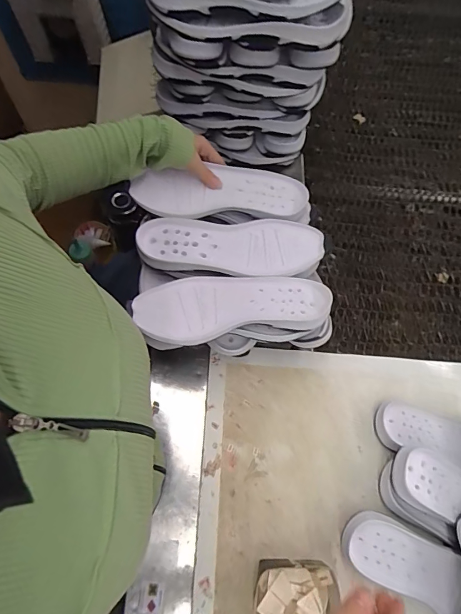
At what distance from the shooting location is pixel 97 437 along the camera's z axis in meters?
0.250

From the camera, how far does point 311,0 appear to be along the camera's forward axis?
0.486 metres

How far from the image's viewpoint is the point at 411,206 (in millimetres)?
804

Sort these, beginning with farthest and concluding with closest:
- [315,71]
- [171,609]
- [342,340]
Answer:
[342,340] → [315,71] → [171,609]

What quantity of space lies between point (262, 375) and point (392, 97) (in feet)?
2.531

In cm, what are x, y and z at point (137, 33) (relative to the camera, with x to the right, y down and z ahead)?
(-26.2, -77.3, 108.9)

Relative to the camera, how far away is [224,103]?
2.133 feet

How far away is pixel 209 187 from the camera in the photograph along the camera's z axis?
579 mm

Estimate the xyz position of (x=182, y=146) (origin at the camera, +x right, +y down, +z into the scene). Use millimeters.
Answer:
(-66, -221, 533)

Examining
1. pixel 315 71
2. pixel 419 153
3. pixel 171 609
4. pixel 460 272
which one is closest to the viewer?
pixel 171 609

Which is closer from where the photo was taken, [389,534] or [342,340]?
[389,534]

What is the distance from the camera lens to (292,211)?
597 mm

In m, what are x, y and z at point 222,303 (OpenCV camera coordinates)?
(-0.011, -0.004, 0.514)

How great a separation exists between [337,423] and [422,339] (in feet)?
0.797

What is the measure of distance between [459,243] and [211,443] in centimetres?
62.6

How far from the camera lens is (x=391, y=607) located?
0.340 meters

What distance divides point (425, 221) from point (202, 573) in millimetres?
739

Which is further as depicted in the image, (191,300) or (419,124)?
(419,124)

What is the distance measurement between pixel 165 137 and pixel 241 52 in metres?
0.175

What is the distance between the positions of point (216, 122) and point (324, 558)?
699 mm

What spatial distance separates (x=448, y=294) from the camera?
737 millimetres

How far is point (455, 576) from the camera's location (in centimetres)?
49.0

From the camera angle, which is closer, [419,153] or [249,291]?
[249,291]
